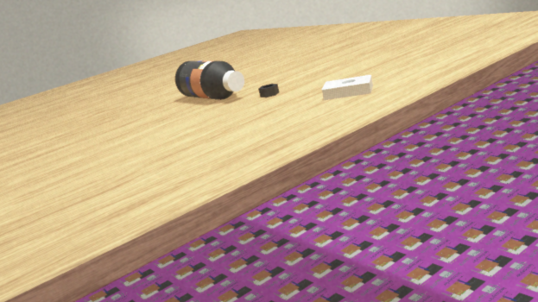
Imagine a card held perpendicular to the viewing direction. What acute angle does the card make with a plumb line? approximately 18 deg
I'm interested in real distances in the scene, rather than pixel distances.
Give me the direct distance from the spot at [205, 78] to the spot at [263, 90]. approximately 0.09 m
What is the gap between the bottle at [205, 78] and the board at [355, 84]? approximately 0.14 m
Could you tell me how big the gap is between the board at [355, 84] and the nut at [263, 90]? approximately 0.09 m
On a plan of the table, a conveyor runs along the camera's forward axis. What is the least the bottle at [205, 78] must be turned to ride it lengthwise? approximately 35 deg
